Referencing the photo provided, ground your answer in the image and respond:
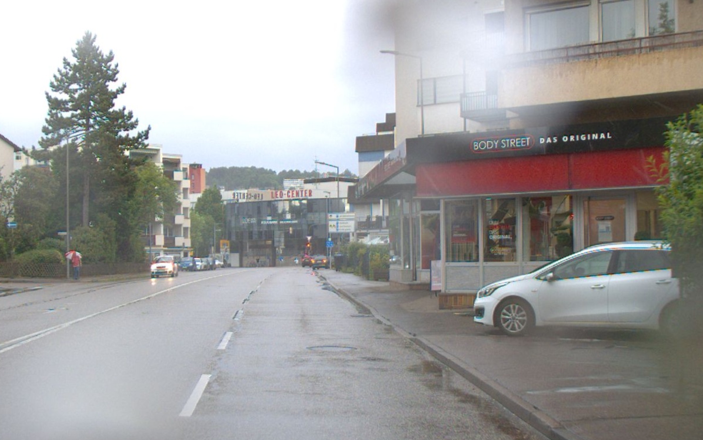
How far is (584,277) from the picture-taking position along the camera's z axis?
15.5 metres

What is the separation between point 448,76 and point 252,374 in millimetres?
40726

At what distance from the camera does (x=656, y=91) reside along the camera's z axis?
18833mm

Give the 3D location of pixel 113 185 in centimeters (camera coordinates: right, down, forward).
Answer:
(-1764, -248, 6972)

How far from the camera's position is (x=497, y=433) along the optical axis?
8105mm

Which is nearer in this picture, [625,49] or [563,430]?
[563,430]

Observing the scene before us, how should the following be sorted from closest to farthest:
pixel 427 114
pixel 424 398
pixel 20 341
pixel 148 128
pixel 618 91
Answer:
pixel 424 398 < pixel 20 341 < pixel 618 91 < pixel 427 114 < pixel 148 128

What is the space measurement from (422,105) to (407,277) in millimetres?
20727

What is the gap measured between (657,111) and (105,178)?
51381 millimetres

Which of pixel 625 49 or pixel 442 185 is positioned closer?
pixel 625 49

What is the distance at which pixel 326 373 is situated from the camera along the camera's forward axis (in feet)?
38.8

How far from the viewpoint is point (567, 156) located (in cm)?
2034

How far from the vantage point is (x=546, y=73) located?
2038cm

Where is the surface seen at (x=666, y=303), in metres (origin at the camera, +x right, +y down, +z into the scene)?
(4.64, 1.17, 14.24)

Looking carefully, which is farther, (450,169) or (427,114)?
(427,114)

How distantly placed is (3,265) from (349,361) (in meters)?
46.9

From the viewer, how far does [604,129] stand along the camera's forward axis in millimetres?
19917

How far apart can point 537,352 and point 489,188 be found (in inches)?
326

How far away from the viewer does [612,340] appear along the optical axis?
1503 centimetres

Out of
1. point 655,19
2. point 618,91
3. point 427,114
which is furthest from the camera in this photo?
point 427,114

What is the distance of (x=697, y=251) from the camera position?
30.8 feet

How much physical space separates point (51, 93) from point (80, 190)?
22.9ft

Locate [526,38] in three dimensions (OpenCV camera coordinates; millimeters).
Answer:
(4030, -3981, 22264)
